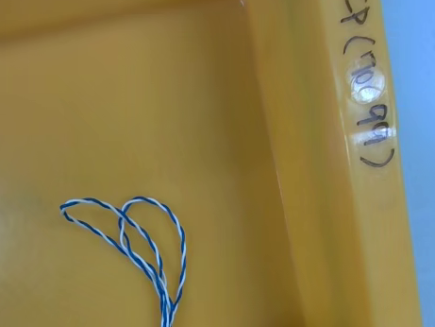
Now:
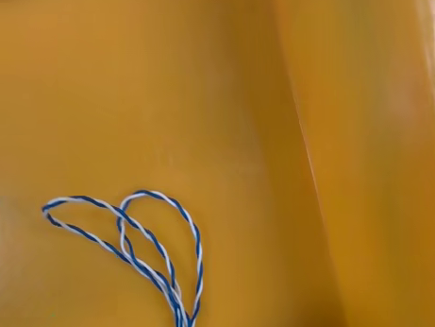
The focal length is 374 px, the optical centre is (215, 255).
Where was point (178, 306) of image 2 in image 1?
[164, 292]
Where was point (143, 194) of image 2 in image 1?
[141, 199]
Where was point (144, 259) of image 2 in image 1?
[138, 252]
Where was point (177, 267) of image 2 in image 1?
[165, 261]
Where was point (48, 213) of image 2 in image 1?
[65, 211]
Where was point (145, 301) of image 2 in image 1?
[137, 286]
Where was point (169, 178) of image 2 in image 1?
[162, 188]
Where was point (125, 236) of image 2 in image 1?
[124, 233]
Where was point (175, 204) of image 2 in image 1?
[166, 209]
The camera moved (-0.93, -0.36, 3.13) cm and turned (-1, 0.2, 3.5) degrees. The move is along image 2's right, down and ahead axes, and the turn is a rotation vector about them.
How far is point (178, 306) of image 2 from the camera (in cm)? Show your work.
In image 1: (164, 292)
Lens distortion: small
With the camera's turn undone = (164, 292) rotated by (1, -0.2, -3.5) degrees = (165, 289)
Shift in y = 289 - 306 = -17 px
Pixels from centre = 289 - 255 = 34 px
Depth = (focal length × move down - pixels from centre × move ahead) / shift = (374 × (-0.36) - 34 × 3.13) / (-17) = (-134.64 - 106.42) / (-17) = -241.06 / (-17) = 14.2 cm
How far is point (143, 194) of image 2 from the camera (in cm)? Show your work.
In image 1: (141, 199)
Lens distortion: small
With the camera's turn undone = (141, 199) rotated by (1, -0.2, -3.5) degrees = (136, 197)
Shift in x = 136 - 143 = -7 px, too small to triangulate
Depth ≈ 13.3 cm
